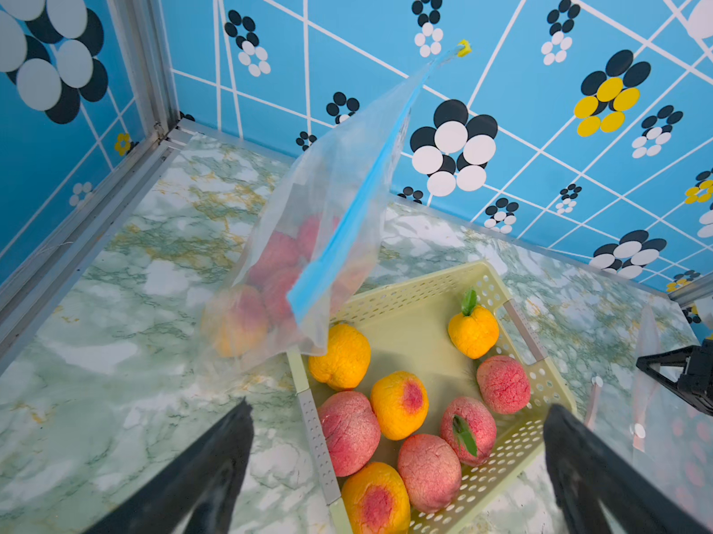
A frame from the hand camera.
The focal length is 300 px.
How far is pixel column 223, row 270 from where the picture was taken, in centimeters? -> Close to 40.1 cm.
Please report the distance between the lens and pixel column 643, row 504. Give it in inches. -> Estimated at 2.2 in.
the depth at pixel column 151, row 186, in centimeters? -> Roughly 43.6 cm from the viewpoint.
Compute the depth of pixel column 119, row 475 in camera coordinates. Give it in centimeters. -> The camera is 28.6 cm from pixel column 119, row 475.
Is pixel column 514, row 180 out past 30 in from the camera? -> no
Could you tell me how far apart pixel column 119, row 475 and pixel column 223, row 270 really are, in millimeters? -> They're about 199 mm apart.
